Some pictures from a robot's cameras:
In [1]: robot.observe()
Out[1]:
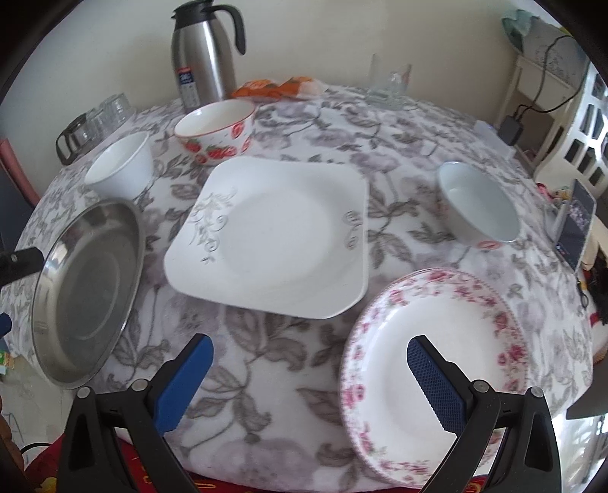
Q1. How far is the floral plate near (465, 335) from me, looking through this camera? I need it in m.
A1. About 0.167 meters.

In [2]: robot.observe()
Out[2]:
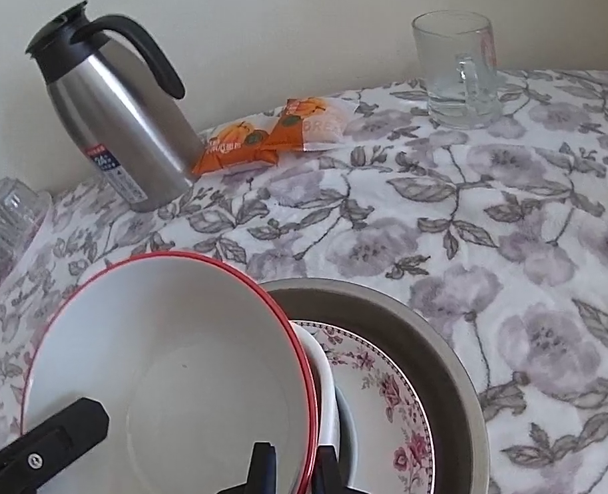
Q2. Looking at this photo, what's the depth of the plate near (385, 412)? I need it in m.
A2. About 0.206 meters.

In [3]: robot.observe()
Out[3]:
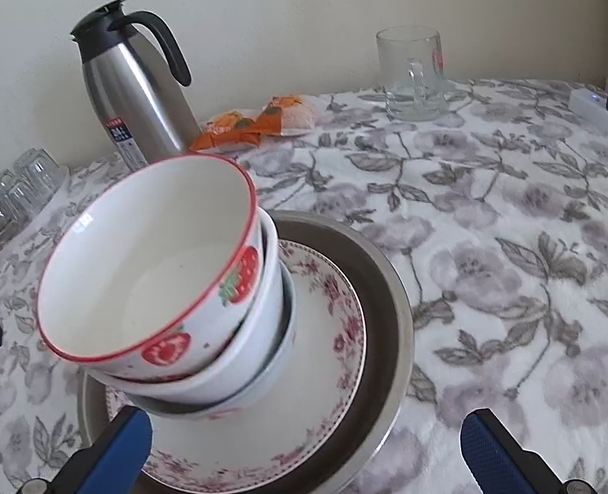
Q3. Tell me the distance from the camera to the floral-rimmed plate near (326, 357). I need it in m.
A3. About 0.221 meters.

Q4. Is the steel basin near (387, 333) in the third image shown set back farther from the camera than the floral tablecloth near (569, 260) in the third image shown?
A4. No.

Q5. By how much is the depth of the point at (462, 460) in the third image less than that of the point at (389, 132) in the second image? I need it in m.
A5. 0.250 meters.

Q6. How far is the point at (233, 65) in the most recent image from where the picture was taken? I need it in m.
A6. About 0.571 meters.

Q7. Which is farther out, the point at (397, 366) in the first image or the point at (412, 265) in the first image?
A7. The point at (412, 265) in the first image.

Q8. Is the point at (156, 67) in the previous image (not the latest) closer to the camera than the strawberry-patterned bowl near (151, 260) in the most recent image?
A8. No.

